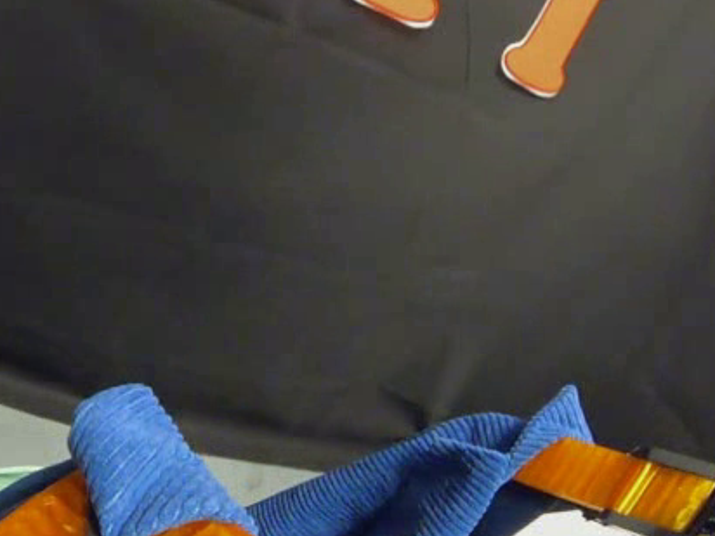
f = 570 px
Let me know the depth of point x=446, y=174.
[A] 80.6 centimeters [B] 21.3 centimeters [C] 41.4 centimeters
A
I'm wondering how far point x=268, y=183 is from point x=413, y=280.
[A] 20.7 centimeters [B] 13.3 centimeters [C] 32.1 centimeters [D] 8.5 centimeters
C
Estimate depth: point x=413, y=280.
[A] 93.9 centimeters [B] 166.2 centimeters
A
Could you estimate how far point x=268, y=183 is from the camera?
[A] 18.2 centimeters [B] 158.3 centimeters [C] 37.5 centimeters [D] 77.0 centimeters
D
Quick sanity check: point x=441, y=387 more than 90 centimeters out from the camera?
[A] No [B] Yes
B
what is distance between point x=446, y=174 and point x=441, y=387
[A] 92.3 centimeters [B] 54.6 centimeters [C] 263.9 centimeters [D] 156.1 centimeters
B
